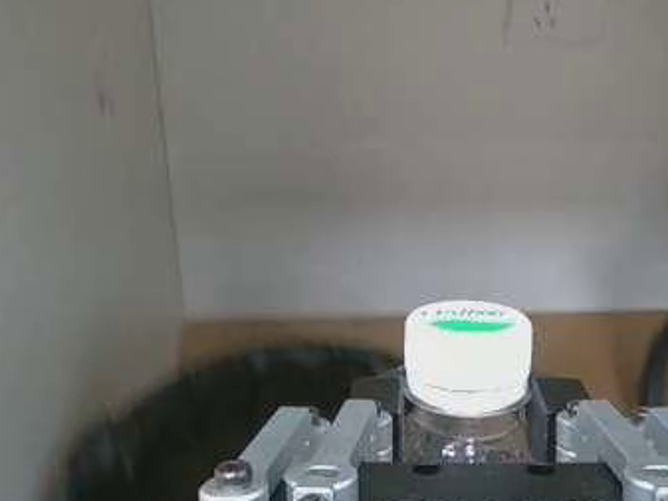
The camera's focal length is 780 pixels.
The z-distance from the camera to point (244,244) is 0.771 m.
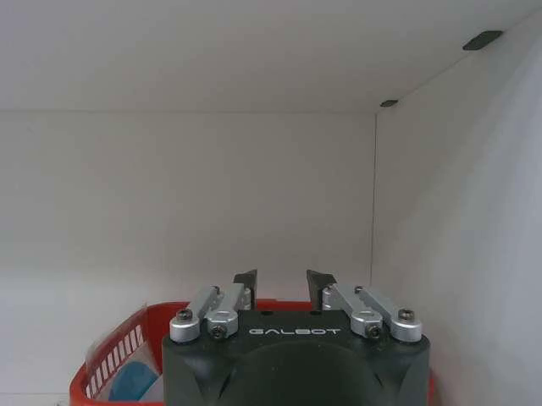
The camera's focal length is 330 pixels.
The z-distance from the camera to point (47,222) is 0.378 m.
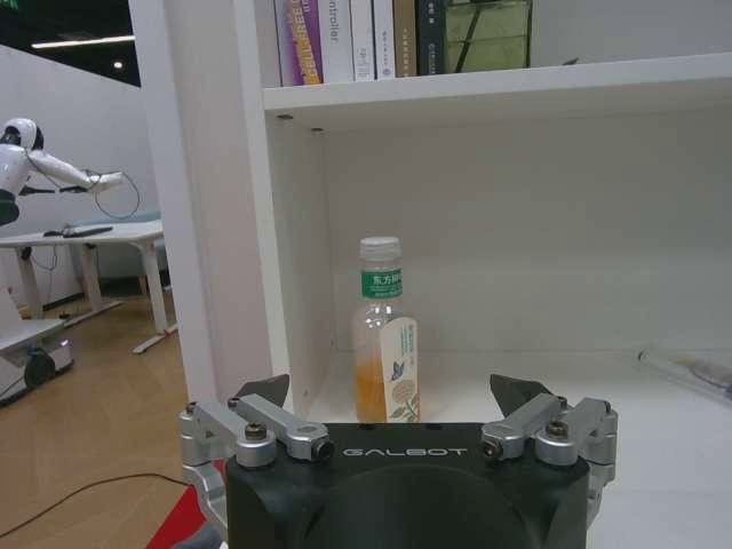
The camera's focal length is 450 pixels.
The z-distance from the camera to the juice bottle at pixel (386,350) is 0.439 m.
